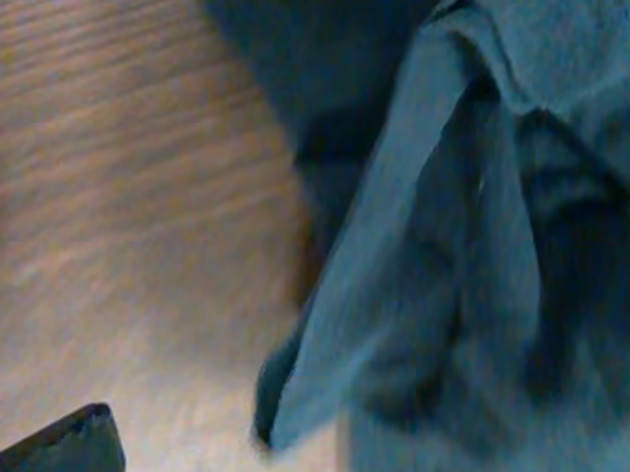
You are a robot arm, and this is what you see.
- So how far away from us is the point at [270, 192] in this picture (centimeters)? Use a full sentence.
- In this image, the depth of the point at [270, 192] is roughly 15 cm.
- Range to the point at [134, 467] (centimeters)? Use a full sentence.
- Along the camera's viewing axis, the point at [134, 467] is 16 cm out.
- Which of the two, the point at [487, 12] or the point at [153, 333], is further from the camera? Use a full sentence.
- Comparing how far the point at [487, 12] and the point at [153, 333] are from the camera, the farther is the point at [153, 333].
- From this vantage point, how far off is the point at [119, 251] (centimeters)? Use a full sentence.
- Judging by eye, the point at [119, 251] is 16 cm from the camera.
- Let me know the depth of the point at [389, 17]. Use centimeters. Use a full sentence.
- Measured from the camera, the point at [389, 17] is 15 cm away.
